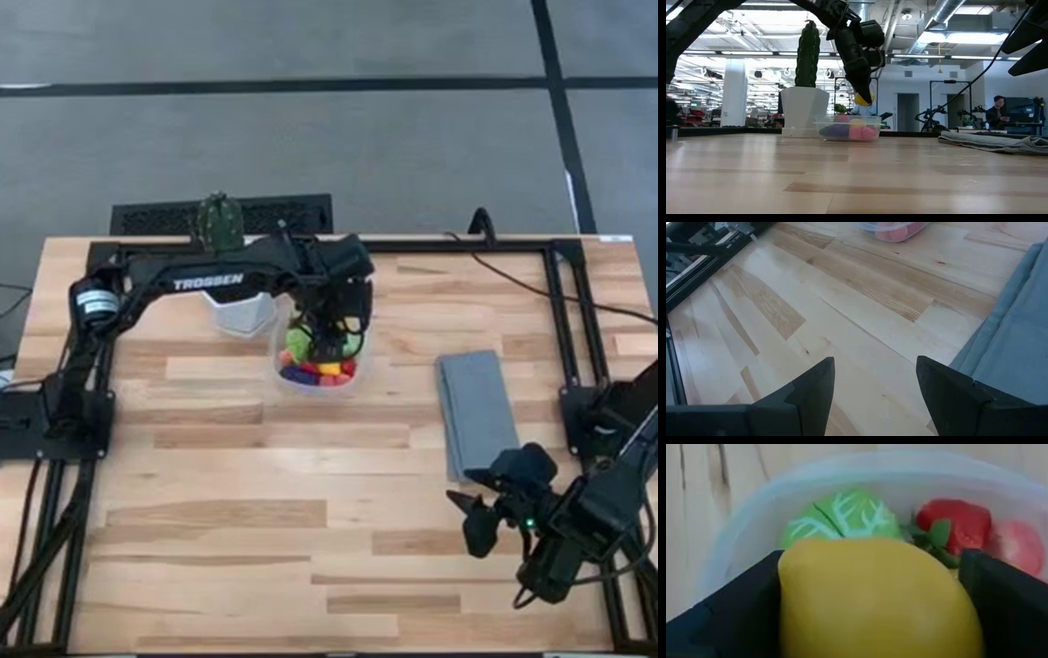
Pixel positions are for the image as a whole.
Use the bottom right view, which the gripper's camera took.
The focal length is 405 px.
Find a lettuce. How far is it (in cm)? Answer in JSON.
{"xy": [843, 516], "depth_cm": 15.8}
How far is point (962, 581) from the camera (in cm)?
10.5
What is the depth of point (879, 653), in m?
0.074
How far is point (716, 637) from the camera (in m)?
0.062
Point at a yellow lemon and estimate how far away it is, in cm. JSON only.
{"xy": [879, 625], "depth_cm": 7.5}
